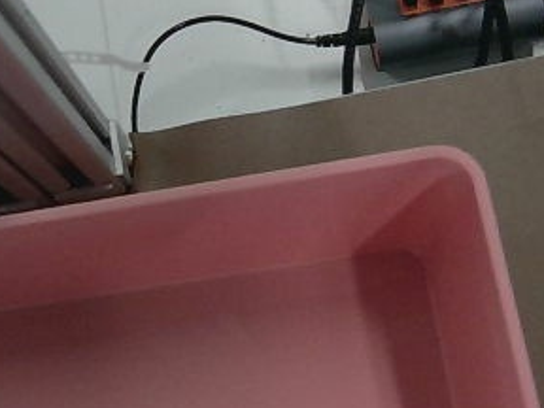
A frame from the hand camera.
lens-to-spot at (212, 371) distance: 36.6 centimeters.
the spot at (29, 312) observed depth: 37.9 centimeters.
camera depth of the spot at (293, 391): 36.1 centimeters.
which nearer the spot at (2, 142) vs the spot at (85, 356): The spot at (2, 142).
the spot at (31, 272) distance from lens: 33.6 centimeters.
